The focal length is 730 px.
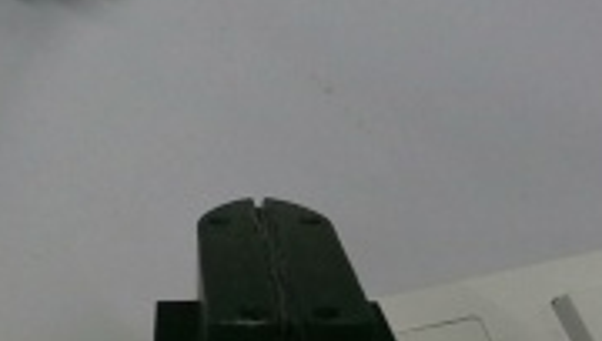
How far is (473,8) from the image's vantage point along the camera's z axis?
0.767ft

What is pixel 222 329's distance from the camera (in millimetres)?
76

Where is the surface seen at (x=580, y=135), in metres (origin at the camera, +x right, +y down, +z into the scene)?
(0.072, -0.009, 0.204)

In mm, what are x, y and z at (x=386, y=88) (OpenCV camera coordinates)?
(23, -23, 212)

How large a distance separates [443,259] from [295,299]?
10.2 cm

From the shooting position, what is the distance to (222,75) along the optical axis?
21.2 cm

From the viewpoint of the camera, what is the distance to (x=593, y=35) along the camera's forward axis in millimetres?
228

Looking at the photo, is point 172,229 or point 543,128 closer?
point 172,229

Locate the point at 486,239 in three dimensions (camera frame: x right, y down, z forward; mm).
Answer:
(44, 17, 181)

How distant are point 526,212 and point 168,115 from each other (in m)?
0.096

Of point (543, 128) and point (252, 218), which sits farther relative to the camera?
point (543, 128)

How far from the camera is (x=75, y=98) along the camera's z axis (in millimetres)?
204

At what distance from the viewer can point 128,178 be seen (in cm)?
18.7

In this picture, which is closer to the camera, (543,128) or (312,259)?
(312,259)

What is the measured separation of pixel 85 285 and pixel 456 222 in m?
0.091

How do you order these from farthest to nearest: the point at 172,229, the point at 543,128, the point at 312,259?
the point at 543,128, the point at 172,229, the point at 312,259

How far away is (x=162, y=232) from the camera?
0.177 m

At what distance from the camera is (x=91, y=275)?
168 mm

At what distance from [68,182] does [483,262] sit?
10.5cm

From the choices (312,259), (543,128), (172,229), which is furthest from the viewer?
(543,128)

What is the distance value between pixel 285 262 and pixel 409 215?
3.95 inches

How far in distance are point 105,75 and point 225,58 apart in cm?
3.6

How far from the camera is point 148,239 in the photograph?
17.6cm
